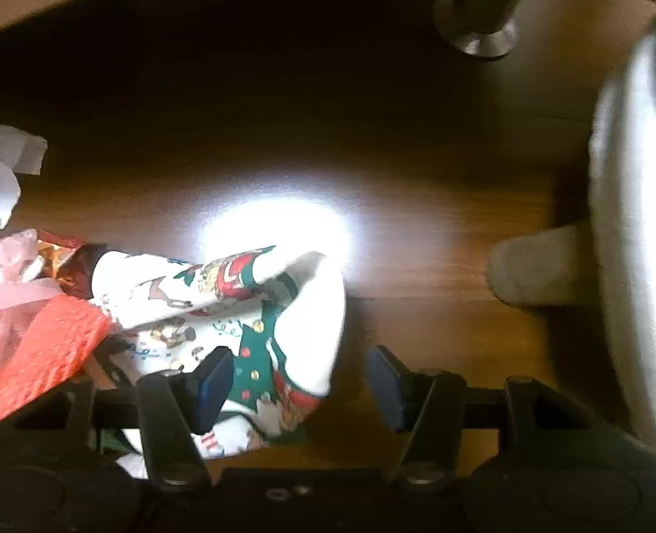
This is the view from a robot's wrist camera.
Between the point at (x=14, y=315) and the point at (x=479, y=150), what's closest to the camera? the point at (x=14, y=315)
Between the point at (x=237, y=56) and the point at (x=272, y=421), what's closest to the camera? the point at (x=272, y=421)
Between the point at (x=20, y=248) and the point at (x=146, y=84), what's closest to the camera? the point at (x=20, y=248)
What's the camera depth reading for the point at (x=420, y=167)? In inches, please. 11.3 inches
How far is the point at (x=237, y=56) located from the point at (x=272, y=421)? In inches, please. 10.7 inches
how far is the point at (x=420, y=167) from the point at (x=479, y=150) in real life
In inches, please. 2.0 inches
